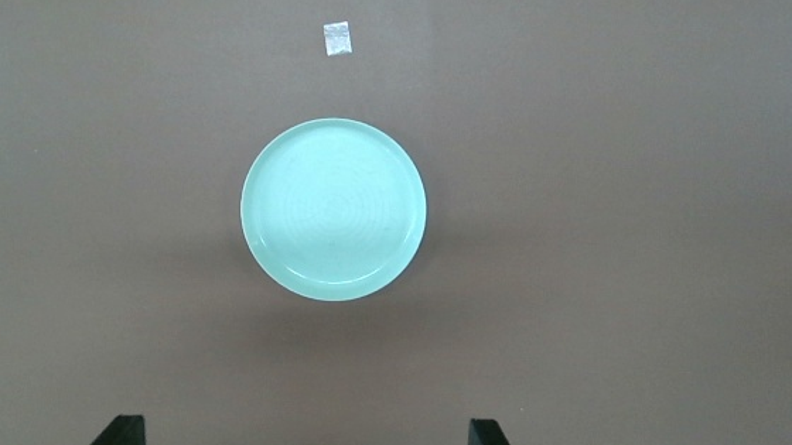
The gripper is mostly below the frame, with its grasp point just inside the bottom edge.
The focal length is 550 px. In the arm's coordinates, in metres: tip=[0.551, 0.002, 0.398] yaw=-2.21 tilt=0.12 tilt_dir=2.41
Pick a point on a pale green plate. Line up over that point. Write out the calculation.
Pale green plate: pixel (334, 204)
Going straight down, the gripper lands at: (337, 203)
Error right in the picture ≈ -0.003 m
Error up in the picture ≈ -0.001 m
Picture right, in the arm's axes = (cos(yaw), sin(yaw)) = (cos(-2.21), sin(-2.21)) = (-0.597, -0.803)
Picture up, in the arm's axes = (-sin(yaw), cos(yaw)) = (0.803, -0.597)
Move = error right * picture right + error up * picture up = -0.003 * (-0.597, -0.803) + (-0.001) * (0.803, -0.597) = (0.001, 0.003) m
Goal = tip + move = (0.551, 0.002) + (0.001, 0.003) = (0.552, 0.005) m
Distance to move = sqrt(0.001^2 + 0.003^2) = 0.003 m
Already lined up (within 0.02 m)? 0.003 < 0.02, so yes
